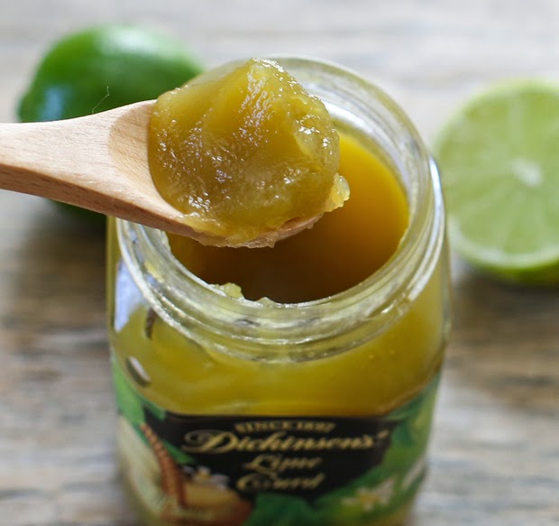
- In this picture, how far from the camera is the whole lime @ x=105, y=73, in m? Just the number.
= 0.363
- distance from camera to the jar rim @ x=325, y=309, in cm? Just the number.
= 27.9
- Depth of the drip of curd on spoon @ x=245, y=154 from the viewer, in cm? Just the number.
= 27.5
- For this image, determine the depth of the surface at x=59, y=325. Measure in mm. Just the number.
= 381
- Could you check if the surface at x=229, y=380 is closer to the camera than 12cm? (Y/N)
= N
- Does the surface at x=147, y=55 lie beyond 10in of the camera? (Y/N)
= Y
